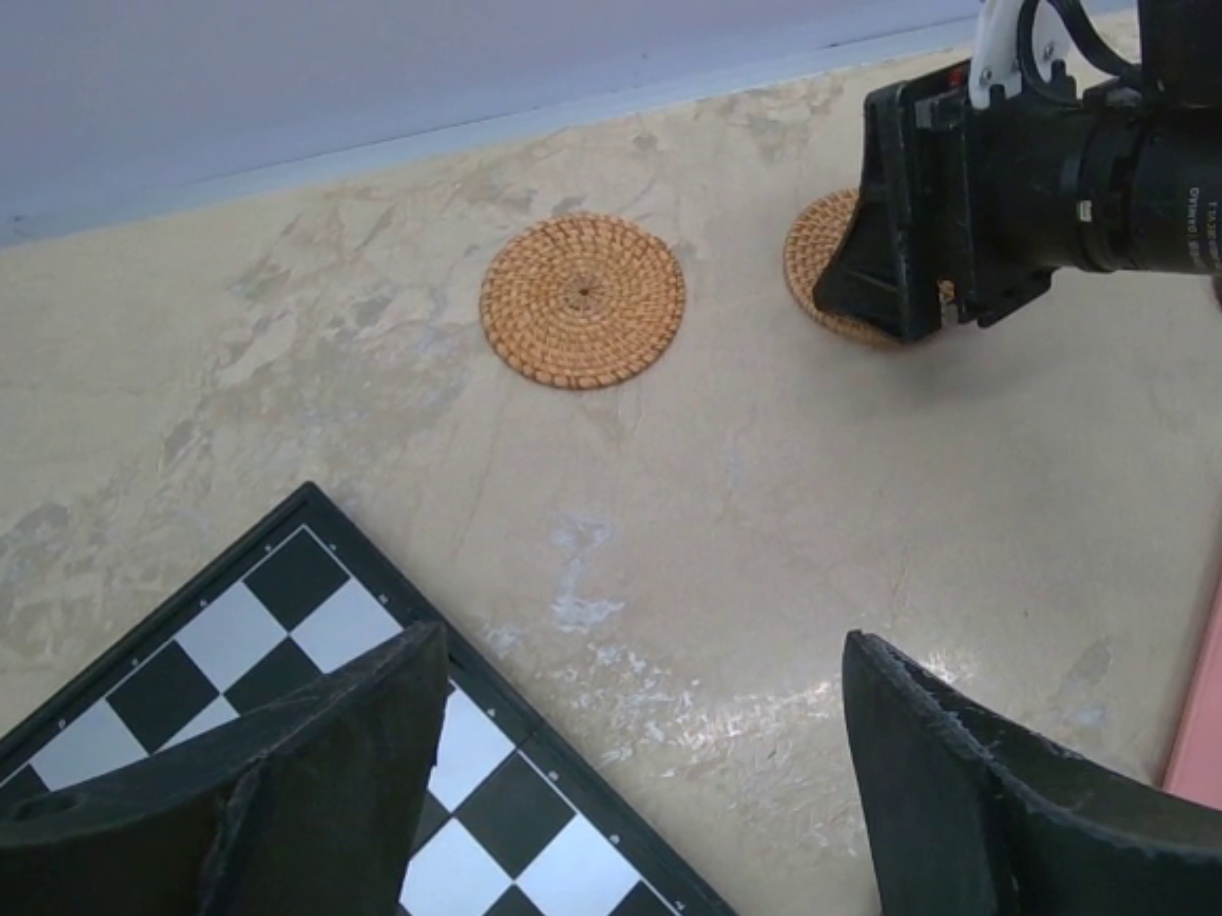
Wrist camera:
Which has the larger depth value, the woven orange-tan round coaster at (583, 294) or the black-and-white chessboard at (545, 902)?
The woven orange-tan round coaster.
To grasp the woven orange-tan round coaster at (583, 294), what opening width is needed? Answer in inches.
4.2 in.
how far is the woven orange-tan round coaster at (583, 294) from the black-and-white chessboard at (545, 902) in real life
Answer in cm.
29.0 cm.
